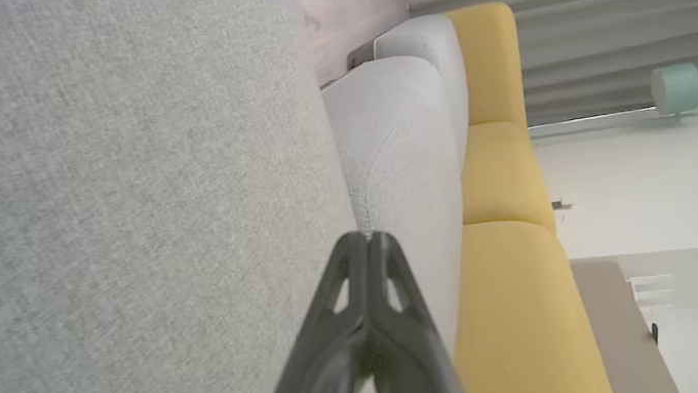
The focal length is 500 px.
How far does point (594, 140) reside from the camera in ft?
10.099

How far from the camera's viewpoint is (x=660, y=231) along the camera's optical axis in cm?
196.4

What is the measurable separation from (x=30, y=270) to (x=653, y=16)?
3.860 meters

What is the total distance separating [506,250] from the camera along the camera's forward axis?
4.996ft

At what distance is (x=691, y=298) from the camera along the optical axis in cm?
187.6

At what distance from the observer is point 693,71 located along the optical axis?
9.245ft

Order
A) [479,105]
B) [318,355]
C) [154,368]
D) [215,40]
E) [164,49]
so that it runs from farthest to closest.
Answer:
[479,105], [215,40], [164,49], [154,368], [318,355]

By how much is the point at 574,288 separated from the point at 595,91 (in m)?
2.526

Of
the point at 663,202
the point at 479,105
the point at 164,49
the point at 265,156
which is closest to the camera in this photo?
the point at 164,49

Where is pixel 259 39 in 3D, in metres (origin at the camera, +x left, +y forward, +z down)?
(0.049, 0.274, -0.085)

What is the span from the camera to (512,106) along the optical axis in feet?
8.954

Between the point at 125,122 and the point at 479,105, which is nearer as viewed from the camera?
the point at 125,122

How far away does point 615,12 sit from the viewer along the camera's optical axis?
3.211m

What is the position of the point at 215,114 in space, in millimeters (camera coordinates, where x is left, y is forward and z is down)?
(57, 217, -35)

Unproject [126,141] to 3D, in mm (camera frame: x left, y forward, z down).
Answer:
(72, 165, -18)

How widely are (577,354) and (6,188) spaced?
117.4 cm

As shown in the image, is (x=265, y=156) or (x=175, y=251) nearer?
(x=175, y=251)

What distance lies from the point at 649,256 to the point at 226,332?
2.045 m

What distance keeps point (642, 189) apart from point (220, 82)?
2.562 metres

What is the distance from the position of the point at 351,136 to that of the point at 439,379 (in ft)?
2.197

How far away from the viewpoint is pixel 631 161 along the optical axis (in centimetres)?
265.6

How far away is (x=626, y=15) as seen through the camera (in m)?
3.208

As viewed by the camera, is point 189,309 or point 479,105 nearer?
point 189,309
